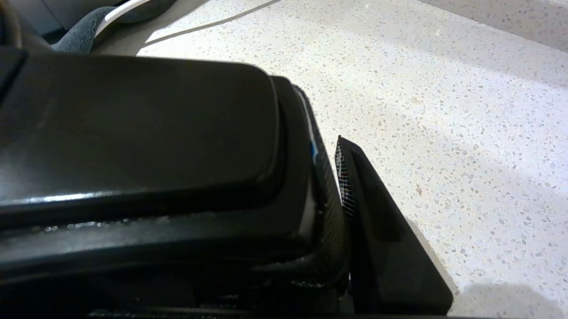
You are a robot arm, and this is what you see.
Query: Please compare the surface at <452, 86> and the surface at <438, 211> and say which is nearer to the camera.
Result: surface at <438, 211>
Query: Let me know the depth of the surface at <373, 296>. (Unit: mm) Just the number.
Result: 68
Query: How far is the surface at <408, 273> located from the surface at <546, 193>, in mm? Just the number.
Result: 237
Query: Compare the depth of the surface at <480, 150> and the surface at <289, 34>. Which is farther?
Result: surface at <289, 34>
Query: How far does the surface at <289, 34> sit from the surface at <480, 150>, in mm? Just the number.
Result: 250
